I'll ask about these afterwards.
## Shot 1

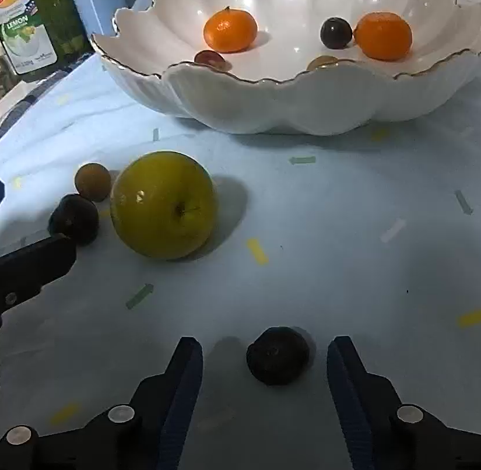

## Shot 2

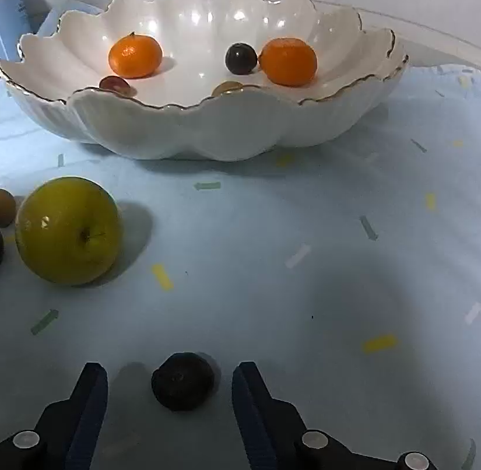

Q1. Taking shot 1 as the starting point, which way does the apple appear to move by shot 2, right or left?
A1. left

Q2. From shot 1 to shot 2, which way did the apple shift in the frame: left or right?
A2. left

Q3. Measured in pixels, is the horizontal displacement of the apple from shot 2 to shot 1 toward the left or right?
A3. right

